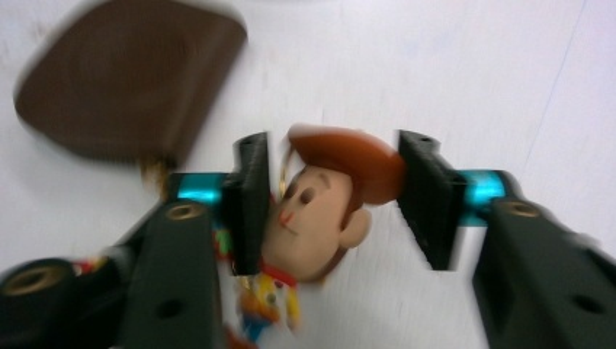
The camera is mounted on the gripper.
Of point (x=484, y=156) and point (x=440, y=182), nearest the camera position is point (x=440, y=182).
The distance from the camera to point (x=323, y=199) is 9.5 centimeters.
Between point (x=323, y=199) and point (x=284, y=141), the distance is 7.7 centimeters.
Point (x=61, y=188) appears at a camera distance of 14.9 centimeters.
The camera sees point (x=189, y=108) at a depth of 15.0 centimeters.
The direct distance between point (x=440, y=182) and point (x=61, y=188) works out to 16.5 centimeters.
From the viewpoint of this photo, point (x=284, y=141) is 16.7 centimeters away.
